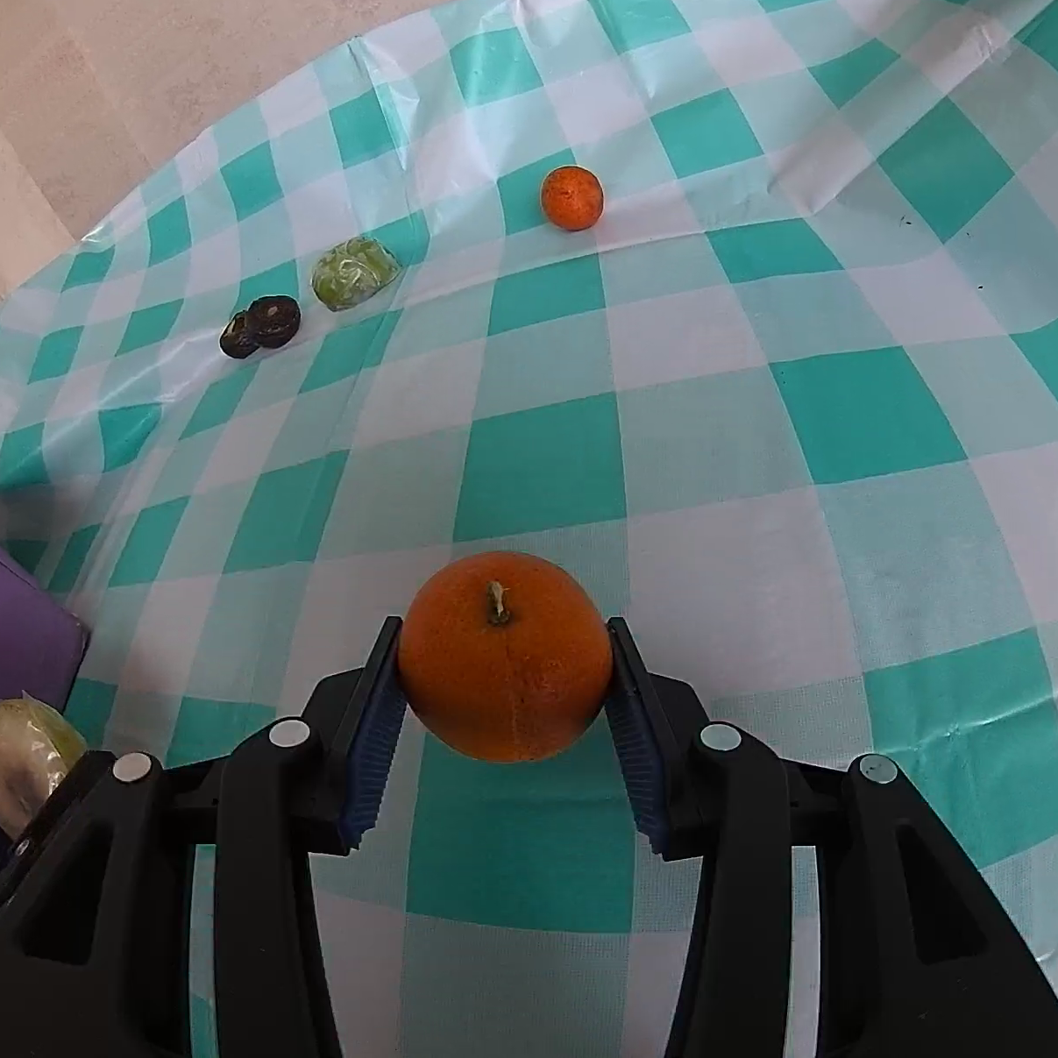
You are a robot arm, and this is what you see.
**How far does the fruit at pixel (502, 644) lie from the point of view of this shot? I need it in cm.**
The distance from the camera to the fruit at pixel (502, 644) is 9.4 cm.

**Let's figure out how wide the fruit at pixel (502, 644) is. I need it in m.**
For the fruit at pixel (502, 644), the width is 0.042 m.

